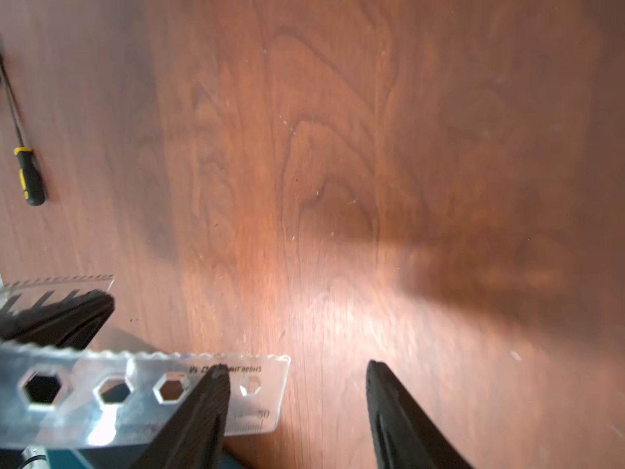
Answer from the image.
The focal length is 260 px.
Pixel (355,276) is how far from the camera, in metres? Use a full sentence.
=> The depth of pixel (355,276) is 0.128 m.
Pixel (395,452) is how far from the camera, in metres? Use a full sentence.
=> The depth of pixel (395,452) is 0.083 m.
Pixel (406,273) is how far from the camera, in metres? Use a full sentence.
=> The depth of pixel (406,273) is 0.117 m.
